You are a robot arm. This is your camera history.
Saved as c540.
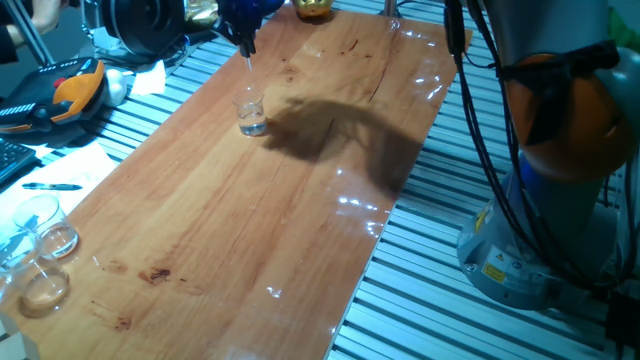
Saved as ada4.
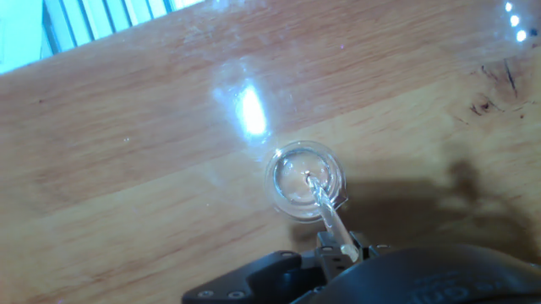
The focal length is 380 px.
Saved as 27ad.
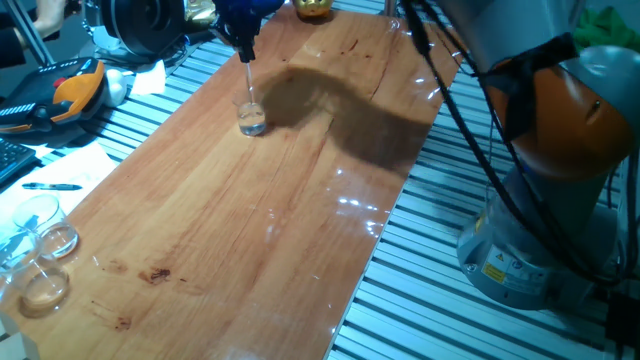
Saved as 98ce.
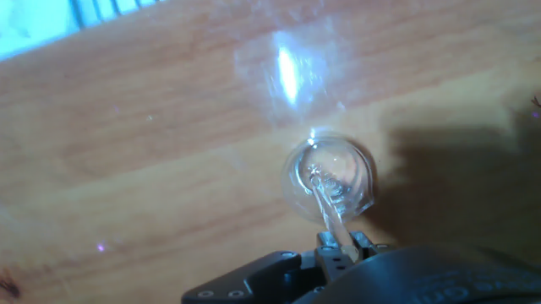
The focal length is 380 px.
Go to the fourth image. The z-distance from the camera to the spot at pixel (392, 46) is 36.5 centimetres.
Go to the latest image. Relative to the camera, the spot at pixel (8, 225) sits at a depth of 45.9 centimetres.
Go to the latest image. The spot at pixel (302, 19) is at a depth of 37.6 centimetres.
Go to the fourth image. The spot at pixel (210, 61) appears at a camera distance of 39.5 centimetres.
